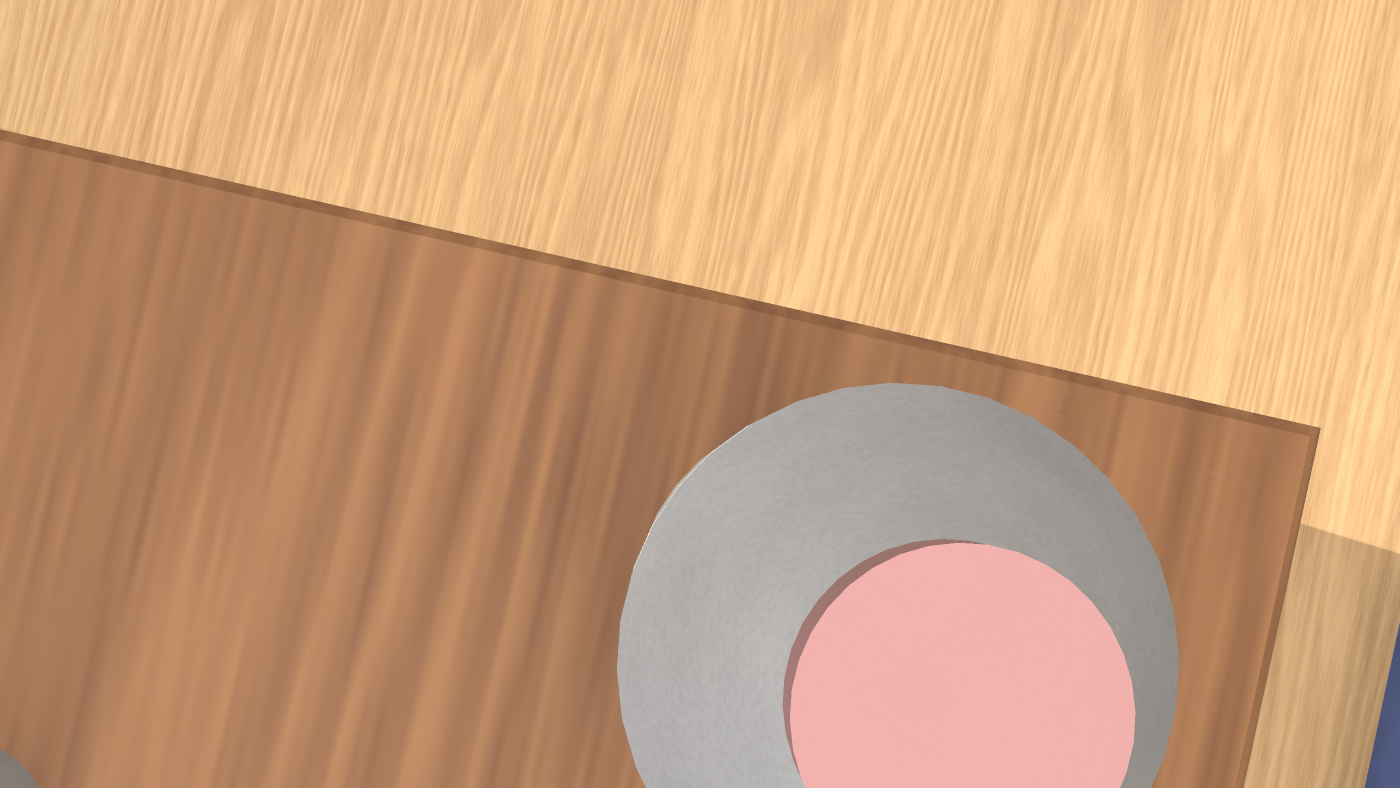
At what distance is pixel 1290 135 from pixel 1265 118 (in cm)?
1.5

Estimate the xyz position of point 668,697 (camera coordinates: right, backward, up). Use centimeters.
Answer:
(-0.3, -24.4, -3.2)

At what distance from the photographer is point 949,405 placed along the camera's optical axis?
25.2 cm

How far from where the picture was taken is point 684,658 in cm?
24.1

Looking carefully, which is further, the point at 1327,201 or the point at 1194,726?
the point at 1327,201

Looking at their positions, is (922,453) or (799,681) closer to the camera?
(799,681)

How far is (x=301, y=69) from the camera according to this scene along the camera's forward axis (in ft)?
3.825

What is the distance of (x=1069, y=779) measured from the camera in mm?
199

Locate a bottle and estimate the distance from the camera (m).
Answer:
[904, 621], 0.199 m

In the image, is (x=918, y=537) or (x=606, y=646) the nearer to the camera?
(x=918, y=537)

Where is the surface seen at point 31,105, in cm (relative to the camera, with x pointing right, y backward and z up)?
(-33.8, -116.3, 14.6)

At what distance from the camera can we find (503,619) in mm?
384

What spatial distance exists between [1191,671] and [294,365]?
15.9 cm

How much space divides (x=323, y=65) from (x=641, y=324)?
0.815m

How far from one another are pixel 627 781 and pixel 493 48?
825 millimetres

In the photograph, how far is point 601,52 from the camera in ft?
3.832

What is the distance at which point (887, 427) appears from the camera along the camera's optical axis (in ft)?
0.808

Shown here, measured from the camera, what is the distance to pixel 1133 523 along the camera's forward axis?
0.254m
